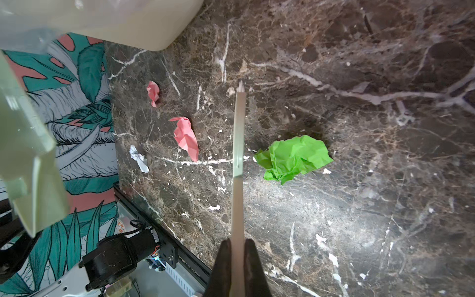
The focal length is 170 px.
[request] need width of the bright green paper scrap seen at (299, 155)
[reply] Around 3.9 centimetres
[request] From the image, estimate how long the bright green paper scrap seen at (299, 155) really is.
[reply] Around 7.2 centimetres
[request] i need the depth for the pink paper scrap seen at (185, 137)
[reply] Around 31.1 centimetres
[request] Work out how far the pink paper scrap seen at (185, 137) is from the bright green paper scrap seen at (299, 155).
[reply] Around 20.8 centimetres
